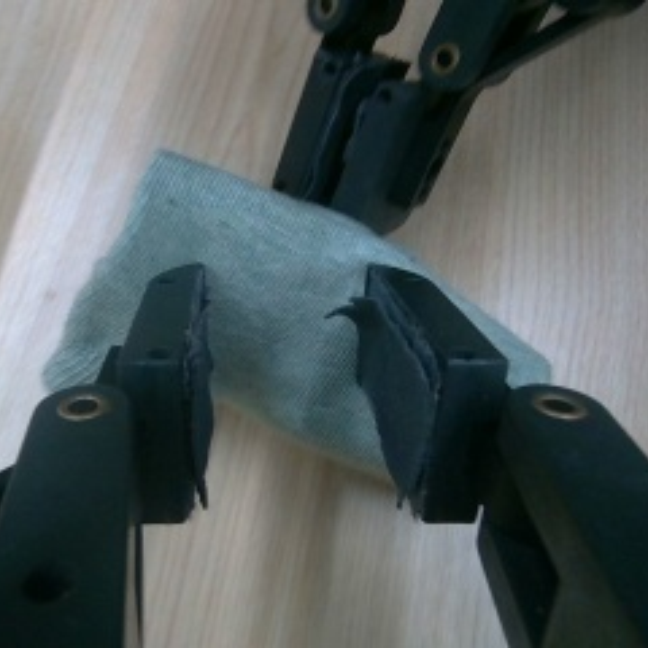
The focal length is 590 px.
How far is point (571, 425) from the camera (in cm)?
6.7
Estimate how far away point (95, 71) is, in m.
0.171
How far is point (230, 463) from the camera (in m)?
0.132
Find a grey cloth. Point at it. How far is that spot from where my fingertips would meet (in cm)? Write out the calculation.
Where the fingertips would meet: at (293, 363), depth ≈ 11.4 cm
Grey cloth: at (284, 252), depth ≈ 9.6 cm
Ahead = object depth − fingertip depth = 9.6 − 11.4 = -1.8 cm
Right of the fingertips ≈ -0.3 cm
Down from the fingertips ≈ -1.9 cm
Distance = √(ahead² + right² + down²) = √((-1.8)² + (-0.3)² + (-1.9)²) = 2.6 cm
